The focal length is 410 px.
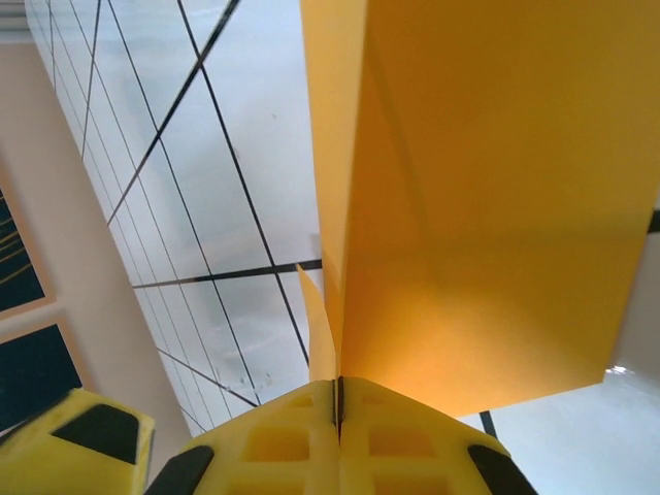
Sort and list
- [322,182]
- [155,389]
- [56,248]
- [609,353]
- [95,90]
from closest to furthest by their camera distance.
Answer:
[609,353] < [322,182] < [95,90] < [56,248] < [155,389]

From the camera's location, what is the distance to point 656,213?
0.231 feet

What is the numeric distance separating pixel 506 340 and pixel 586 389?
19mm

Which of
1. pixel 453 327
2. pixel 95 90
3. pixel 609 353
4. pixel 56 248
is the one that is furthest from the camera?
pixel 56 248

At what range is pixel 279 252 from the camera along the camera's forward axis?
0.18m

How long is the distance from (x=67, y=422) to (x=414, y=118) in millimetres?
147

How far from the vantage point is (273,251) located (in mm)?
187

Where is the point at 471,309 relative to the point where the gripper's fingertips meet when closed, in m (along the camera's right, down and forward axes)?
(0.034, -0.020, 0.011)

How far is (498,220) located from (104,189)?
1.782ft

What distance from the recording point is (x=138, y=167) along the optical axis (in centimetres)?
33.9

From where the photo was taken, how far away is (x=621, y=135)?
7.0 cm

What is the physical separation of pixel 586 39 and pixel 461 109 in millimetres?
25

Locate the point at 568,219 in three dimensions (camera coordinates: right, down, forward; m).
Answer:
(0.048, -0.007, 0.080)

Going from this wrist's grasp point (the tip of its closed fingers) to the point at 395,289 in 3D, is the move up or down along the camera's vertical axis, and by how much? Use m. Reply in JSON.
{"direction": "up", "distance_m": 0.024}

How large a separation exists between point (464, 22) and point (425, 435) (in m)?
0.08

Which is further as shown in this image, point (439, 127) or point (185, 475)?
point (439, 127)

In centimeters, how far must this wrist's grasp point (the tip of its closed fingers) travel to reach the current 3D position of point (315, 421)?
2.4

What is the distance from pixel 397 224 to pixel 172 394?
2.164 ft

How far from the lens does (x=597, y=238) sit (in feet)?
0.26

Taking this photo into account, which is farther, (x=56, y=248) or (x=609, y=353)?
(x=56, y=248)

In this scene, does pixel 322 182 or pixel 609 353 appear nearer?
pixel 609 353

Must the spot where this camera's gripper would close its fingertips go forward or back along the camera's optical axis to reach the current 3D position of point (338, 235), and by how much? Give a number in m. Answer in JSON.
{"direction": "forward", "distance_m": 0.041}

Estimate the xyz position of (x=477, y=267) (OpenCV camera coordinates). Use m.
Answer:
(0.036, 0.004, 0.098)

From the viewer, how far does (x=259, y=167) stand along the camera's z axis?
6.77 inches

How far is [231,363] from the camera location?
31.0 centimetres

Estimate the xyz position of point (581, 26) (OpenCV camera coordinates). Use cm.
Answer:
(4.2, -3.8, 6.8)

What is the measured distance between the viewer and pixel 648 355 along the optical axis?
76 mm
